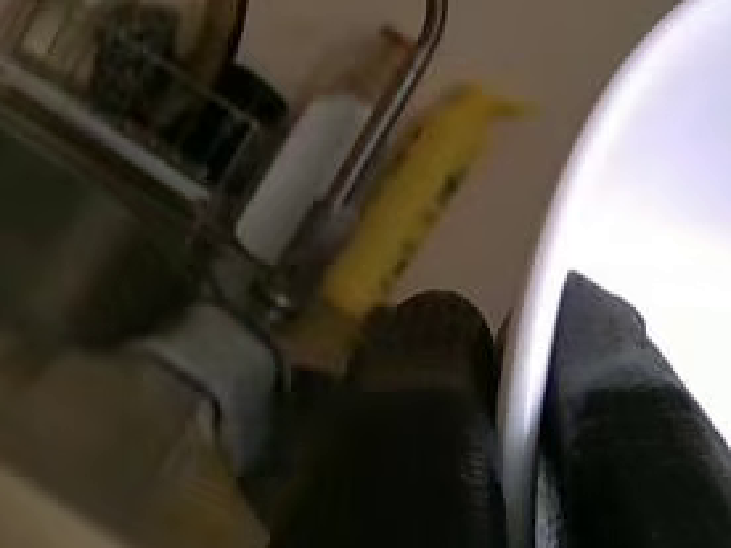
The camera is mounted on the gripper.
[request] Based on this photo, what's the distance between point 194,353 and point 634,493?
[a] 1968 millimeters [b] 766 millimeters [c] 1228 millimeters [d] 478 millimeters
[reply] d
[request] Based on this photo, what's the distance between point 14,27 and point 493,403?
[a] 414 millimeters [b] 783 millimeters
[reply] b
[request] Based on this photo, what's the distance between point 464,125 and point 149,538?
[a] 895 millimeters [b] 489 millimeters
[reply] b
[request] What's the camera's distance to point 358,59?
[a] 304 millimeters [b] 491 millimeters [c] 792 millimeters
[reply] c
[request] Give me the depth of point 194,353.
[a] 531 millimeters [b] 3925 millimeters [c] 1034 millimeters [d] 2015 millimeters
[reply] a
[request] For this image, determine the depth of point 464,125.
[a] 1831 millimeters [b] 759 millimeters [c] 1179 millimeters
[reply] b
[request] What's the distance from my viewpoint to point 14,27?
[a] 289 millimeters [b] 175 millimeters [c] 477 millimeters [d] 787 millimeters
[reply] d
